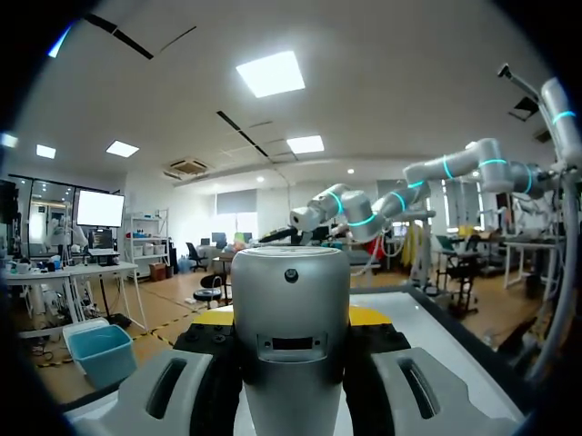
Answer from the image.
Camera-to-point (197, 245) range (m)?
5.52
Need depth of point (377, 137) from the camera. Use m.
2.91
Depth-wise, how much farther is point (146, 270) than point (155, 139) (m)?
1.14
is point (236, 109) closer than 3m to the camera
Yes.
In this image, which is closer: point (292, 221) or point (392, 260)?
point (292, 221)
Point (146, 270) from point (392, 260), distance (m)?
6.00
